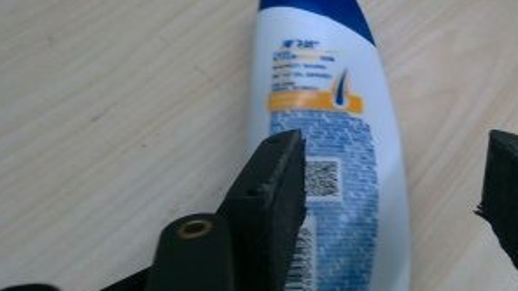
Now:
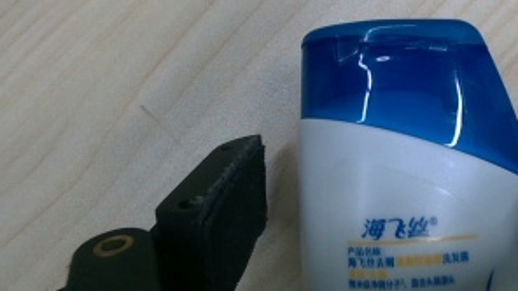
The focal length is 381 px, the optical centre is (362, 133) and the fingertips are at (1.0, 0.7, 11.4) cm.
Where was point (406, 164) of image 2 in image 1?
[304, 20]
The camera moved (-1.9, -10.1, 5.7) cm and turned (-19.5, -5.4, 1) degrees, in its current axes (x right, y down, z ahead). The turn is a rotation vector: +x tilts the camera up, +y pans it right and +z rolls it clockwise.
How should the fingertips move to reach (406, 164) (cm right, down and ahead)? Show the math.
Same point in image 1: (304, 20)
Lens distortion: small
Without the rotation = (304, 20) rotated by (19.5, 5.4, -1) degrees = (330, -141)
Shift in y = -141 − 164 = -305 px
Pixels from centre = -141 − 133 = -274 px
Depth = (focal length × move down − pixels from centre × move ahead) ÷ shift = (381 × (-10.1) − (-274) × 5.7) ÷ (-305) = (-3848.1 − (-1561.8)) ÷ (-305) = -2286.3 ÷ (-305) = 7.5 cm
Right of the camera = (x − centre x) × depth ÷ focal length = (406 − 362) × 7.5 ÷ 381 = 0.9 cm
Down from the camera = (y − centre y) × depth ÷ focal length = (164 − 133) × 7.5 ÷ 381 = 0.6 cm
Offset = (right, down, depth) − fingertips = (0.9, 0.6, 7.5) − (1.0, 0.7, 11.4) = (-0.1, -0.1, -3.9) cm
Between the fingers? maybe
